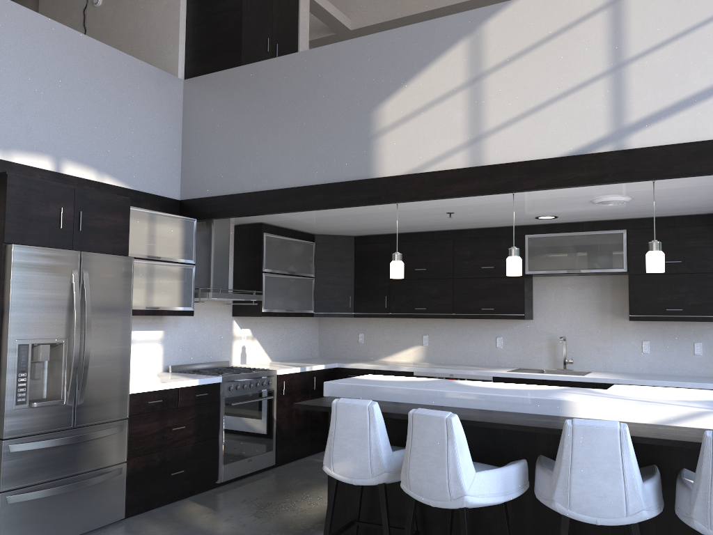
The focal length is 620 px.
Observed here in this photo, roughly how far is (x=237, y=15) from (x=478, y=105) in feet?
8.13

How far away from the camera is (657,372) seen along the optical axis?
563 centimetres

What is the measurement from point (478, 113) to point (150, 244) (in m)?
2.63

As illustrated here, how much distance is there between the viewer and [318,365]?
6214 mm

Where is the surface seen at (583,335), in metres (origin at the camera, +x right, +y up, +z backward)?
(2.19, -0.56, -5.97)

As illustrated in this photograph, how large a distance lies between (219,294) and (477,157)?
7.94 ft

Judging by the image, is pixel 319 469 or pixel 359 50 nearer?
pixel 359 50

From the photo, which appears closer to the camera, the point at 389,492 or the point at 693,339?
the point at 389,492

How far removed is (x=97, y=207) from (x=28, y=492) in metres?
1.76

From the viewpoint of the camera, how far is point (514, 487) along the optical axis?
2.93 metres

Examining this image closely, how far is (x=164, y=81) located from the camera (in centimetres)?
538

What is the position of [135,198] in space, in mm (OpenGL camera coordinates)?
(-1807, 644, -5046)

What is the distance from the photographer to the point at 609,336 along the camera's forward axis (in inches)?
230

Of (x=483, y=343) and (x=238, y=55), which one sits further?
(x=483, y=343)

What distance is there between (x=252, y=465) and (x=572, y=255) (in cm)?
345

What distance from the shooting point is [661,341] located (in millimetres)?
5631

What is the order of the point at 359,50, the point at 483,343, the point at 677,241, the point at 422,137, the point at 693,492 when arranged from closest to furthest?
the point at 693,492 → the point at 422,137 → the point at 359,50 → the point at 677,241 → the point at 483,343

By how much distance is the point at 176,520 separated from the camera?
13.6 ft

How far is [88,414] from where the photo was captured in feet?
12.7

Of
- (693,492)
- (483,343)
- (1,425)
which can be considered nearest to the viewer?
(693,492)

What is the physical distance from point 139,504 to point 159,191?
8.33ft

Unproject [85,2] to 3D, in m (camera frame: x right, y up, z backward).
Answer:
(-2.77, 2.80, -6.30)

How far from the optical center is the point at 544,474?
2874 millimetres
